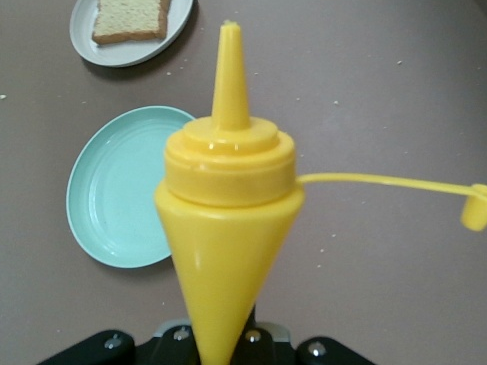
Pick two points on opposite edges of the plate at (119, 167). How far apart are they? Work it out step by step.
Real size ≈ 19.3 cm
Edge pixels: (111, 265), (137, 109)
Size in the image = √((137 - 111)² + (265 - 109)²) = 158 px
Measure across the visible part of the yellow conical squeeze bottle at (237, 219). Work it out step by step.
Real size ≈ 3.7 cm
Edge pixels: (157, 190), (284, 237)
Size in the image = √((284 - 157)² + (237 - 190)²) = 135 px
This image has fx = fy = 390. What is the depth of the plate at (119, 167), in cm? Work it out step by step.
Depth = focal length × real size / size in the image = 390 × 19.3 / 158 = 47.6 cm
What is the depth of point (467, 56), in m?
0.434
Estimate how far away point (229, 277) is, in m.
0.102
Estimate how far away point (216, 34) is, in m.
0.535
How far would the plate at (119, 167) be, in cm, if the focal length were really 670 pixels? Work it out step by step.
Depth = focal length × real size / size in the image = 670 × 19.3 / 158 = 81.8 cm
